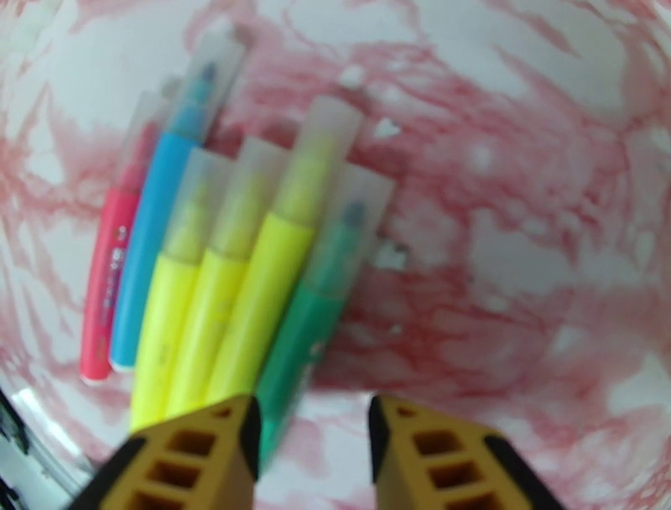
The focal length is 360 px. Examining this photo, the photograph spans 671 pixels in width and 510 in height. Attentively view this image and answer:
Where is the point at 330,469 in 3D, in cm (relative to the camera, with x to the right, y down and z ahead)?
(0.6, 9.0, 11.6)

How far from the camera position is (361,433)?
0.365ft

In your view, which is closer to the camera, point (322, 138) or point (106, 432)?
point (322, 138)

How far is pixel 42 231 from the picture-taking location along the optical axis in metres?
0.14

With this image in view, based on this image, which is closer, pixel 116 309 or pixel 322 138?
pixel 322 138

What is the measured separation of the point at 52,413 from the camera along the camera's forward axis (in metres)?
0.17

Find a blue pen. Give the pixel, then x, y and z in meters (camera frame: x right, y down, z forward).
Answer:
(147, 252), at (-0.057, 0.004, 0.108)

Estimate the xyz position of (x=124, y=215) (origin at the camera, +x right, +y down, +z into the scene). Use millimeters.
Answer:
(-69, -9, 111)

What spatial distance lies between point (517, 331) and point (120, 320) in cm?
14.0

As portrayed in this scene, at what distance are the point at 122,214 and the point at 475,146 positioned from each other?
0.12 m

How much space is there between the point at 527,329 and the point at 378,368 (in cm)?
5.1

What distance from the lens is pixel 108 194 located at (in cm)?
11.0

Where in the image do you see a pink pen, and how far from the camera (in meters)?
(109,277), 0.115 meters

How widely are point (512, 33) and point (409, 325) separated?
0.330 ft

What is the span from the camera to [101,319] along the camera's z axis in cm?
11.9

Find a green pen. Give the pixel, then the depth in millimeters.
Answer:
(298,336), 99 millimeters

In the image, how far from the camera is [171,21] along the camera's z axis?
0.359 feet

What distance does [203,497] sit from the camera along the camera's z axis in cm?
4.5

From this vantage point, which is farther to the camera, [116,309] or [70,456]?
[70,456]

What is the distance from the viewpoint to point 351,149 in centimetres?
10.0
